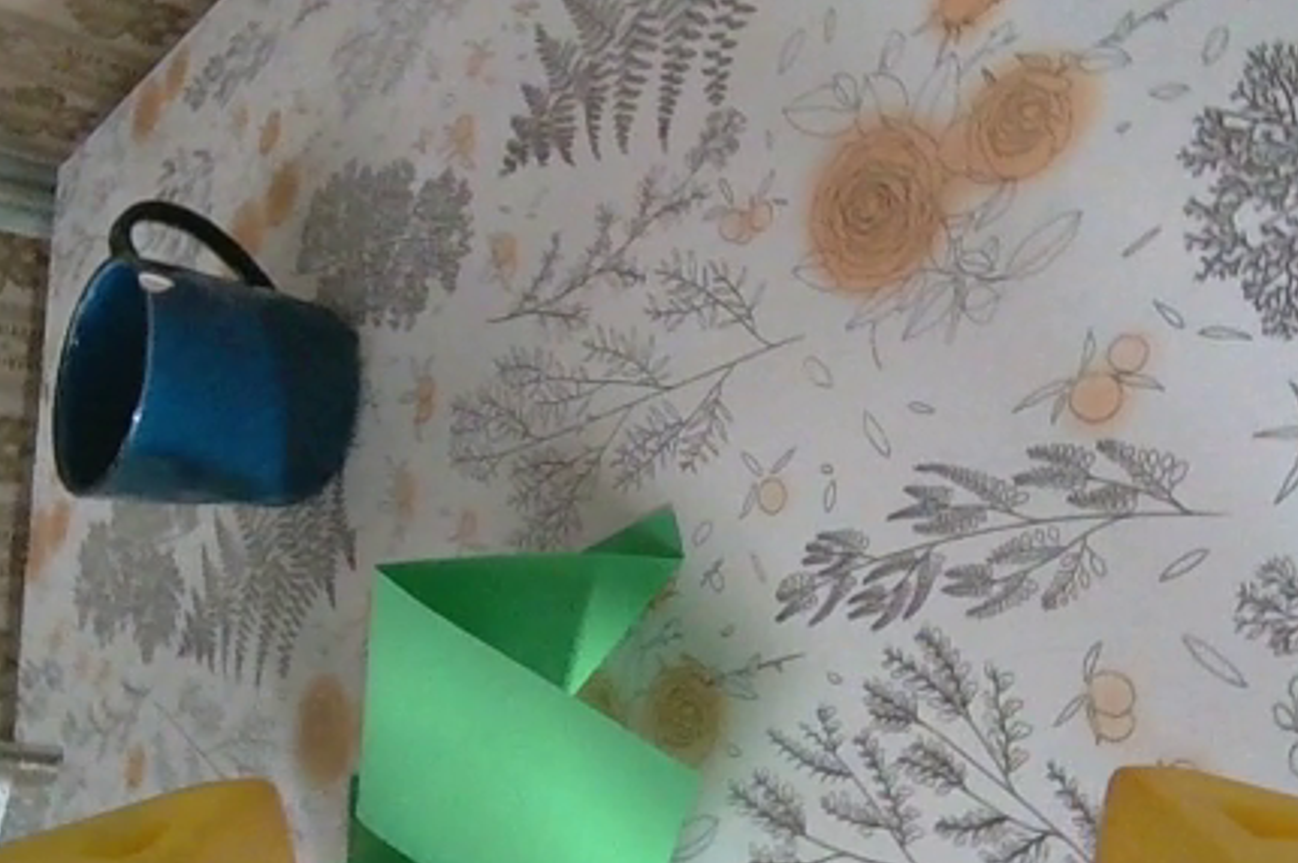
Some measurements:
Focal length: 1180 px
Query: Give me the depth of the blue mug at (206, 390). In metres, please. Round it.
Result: Depth: 0.41 m.
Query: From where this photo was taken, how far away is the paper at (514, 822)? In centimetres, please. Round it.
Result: The camera is 30 cm from the paper at (514, 822).
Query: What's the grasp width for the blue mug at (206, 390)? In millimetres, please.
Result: About 111 mm.
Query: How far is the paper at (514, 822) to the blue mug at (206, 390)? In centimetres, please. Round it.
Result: The distance is about 19 cm.
